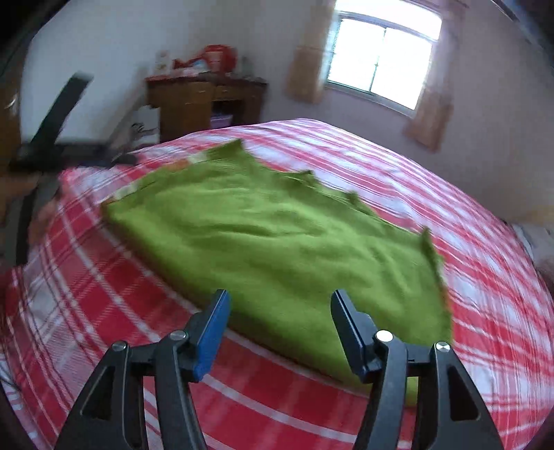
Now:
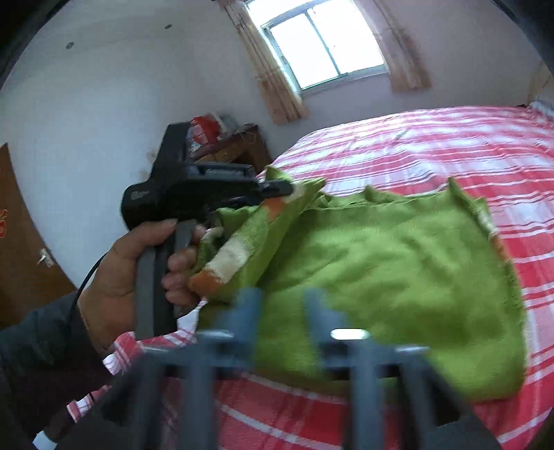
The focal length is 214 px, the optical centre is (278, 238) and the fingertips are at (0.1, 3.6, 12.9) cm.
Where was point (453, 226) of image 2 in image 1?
[414, 262]
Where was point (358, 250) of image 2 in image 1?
[335, 236]
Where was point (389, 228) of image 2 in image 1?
[360, 233]
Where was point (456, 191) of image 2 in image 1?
[427, 240]
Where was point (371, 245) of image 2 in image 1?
[344, 238]
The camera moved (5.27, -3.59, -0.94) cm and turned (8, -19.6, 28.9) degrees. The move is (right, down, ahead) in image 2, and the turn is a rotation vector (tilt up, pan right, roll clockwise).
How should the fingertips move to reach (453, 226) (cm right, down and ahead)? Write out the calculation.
Same point in image 1: (414, 262)
Lens distortion: too large to triangulate
Estimated depth ≈ 17.1 cm
Right of the camera ≈ 18.6 cm
Down from the camera ≈ -1.3 cm
From the fingertips = (right, down, depth) − fingertips = (18.6, -1.3, 17.1) − (0.1, 3.6, 12.9) = (18.5, -4.9, 4.2) cm
Between the fingers? no
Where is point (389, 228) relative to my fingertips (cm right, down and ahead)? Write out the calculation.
Same point in image 1: (360, 233)
Lens distortion: too large to triangulate
Estimated depth ≈ 22.8 cm
Right of the camera ≈ 13.1 cm
Down from the camera ≈ -1.2 cm
From the fingertips = (right, down, depth) − fingertips = (13.1, -1.2, 22.8) − (0.1, 3.6, 12.9) = (13.0, -4.8, 9.9) cm
Between the fingers? no
